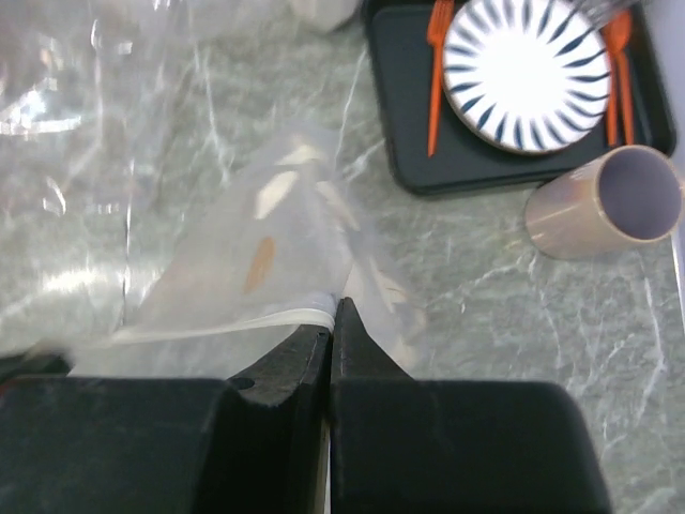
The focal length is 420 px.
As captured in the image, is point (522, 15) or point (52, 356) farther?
point (522, 15)

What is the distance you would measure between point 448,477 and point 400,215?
1.388 ft

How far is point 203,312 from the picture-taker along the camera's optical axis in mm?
404

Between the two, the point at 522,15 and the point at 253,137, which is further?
the point at 522,15

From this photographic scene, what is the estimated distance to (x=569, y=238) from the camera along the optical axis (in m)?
0.40

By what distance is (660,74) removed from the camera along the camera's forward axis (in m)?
0.49

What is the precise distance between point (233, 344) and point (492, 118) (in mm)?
362

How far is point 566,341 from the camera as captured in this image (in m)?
0.45

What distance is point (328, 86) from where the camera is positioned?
455 mm

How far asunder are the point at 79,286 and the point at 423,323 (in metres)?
0.34

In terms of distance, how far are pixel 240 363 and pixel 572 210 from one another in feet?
1.09

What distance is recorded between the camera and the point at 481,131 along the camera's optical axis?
1.488 ft

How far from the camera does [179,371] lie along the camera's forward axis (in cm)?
38.0

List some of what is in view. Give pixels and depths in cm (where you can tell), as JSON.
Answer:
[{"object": "black tray", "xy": [396, 139], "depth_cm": 45.4}, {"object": "orange fork", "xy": [437, 64], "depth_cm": 46.6}, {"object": "beige cup", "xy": [605, 203]}, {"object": "striped plate", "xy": [530, 70], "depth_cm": 48.0}, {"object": "zipper", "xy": [257, 323]}]

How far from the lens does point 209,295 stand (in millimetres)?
407

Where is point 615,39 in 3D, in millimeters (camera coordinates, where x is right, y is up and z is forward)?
(316, 256, 495)

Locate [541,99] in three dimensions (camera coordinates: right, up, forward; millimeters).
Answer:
(217, 177, 476)

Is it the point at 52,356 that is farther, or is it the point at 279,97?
the point at 279,97
